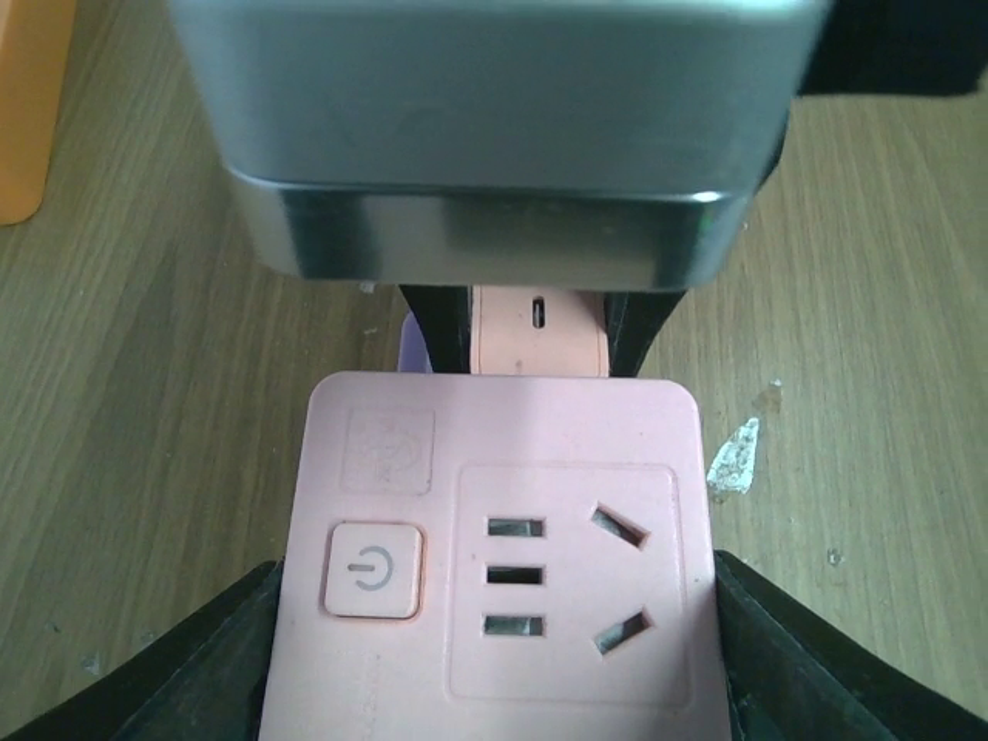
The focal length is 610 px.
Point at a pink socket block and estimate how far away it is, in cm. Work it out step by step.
Location: (527, 510)
Edges: (286, 557), (710, 557)
Size in pixels = 710 - 286 = 424 px
Real size ≈ 5.7 cm
Distance = focal length · real size / size in pixels = 610 · 5.7 / 424 = 8.2 cm
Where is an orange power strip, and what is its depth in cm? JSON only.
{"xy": [36, 27], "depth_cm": 23.0}
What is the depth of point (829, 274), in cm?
21.6
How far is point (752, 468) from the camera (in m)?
0.190
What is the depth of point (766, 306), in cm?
21.1
